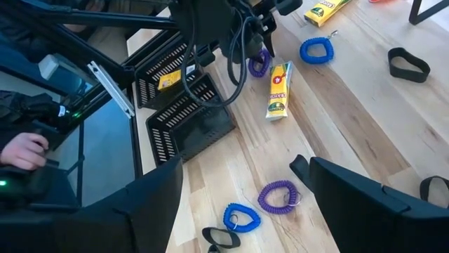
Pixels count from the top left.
If pixel rows were numbered from the bottom of the photo upward, which of the purple coil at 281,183 or the yellow packet at 281,70 would sit on a higher-numbered row?
=> The yellow packet.
If paint floods the photo upward from the bottom, does the purple coil stay clear of it longer than the yellow packet at 281,70?
=> No.
